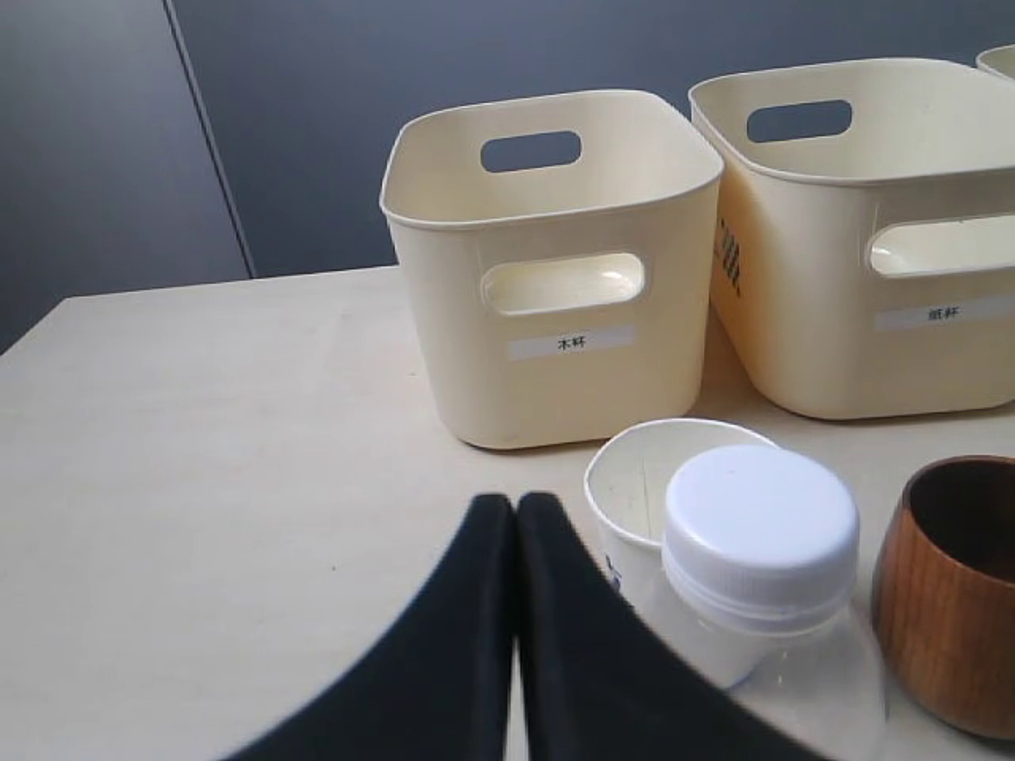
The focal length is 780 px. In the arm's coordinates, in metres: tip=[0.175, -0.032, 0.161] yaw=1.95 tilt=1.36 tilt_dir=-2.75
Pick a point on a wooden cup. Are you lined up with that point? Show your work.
Wooden cup: pixel (953, 585)
Spot straight below the gripper: below the picture
Offset right in the picture ≈ 0.140 m
Offset up in the picture ≈ 0.096 m
Picture right, in the arm's axes = (cos(yaw), sin(yaw)) = (cos(1.95), sin(1.95)) = (-0.370, 0.929)
Picture up, in the arm's axes = (-sin(yaw), cos(yaw)) = (-0.929, -0.370)
Move = offset right × picture right + offset up × picture up = 0.140 × (-0.370, 0.929) + 0.096 × (-0.929, -0.370) = (-0.141, 0.095) m
Target = tip + move = (0.175, -0.032) + (-0.141, 0.095) = (0.034, 0.063) m
Distance to move = √((-0.141)² + 0.095²) = 0.170 m
Lined up (within 0.02 m)? 0.170 ≥ 0.02, so no
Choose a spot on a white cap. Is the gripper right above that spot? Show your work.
White cap: pixel (762, 531)
Spot straight below the gripper: below the picture
Offset right in the picture ≈ 0.065 m
Offset up in the picture ≈ 0.074 m
Picture right, in the arm's axes = (cos(yaw), sin(yaw)) = (cos(1.95), sin(1.95)) = (-0.370, 0.929)
Picture up, in the arm's axes = (-sin(yaw), cos(yaw)) = (-0.929, -0.370)
Move = offset right × picture right + offset up × picture up = 0.065 × (-0.370, 0.929) + 0.074 × (-0.929, -0.370) = (-0.093, 0.033) m
Target = tip + move = (0.175, -0.032) + (-0.093, 0.033) = (0.082, 0.001) m
Distance to move = √((-0.093)² + 0.033²) = 0.099 m
Lined up (within 0.02 m)? 0.099 ≥ 0.02, so no
